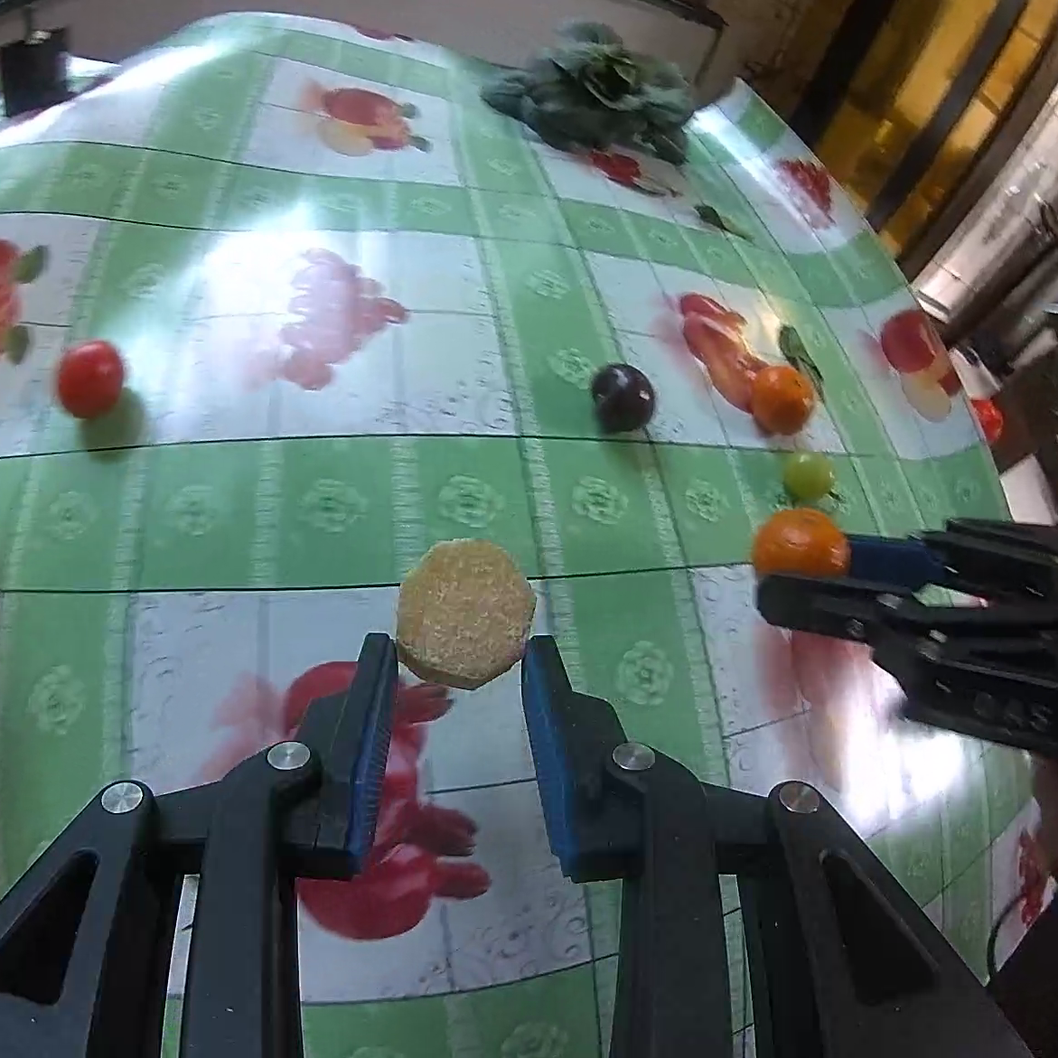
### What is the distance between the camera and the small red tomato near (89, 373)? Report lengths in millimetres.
172 millimetres.

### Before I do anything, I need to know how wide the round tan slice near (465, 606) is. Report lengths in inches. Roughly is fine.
1 inch.

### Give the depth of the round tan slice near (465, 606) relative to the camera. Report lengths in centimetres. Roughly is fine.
12 centimetres.

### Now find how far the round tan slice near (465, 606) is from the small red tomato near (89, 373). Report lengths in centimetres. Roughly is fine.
17 centimetres.

